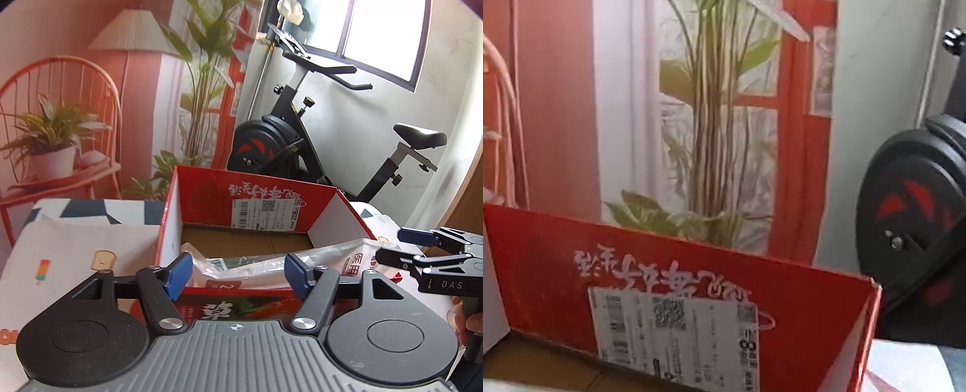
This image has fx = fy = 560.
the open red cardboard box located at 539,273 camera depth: 16.8 inches
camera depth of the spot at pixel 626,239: 15.4 inches
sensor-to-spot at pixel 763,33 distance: 34.2 inches
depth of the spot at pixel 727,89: 34.8 inches
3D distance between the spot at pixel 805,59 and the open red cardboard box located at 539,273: 24.7 inches
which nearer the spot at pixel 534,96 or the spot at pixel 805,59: the spot at pixel 534,96
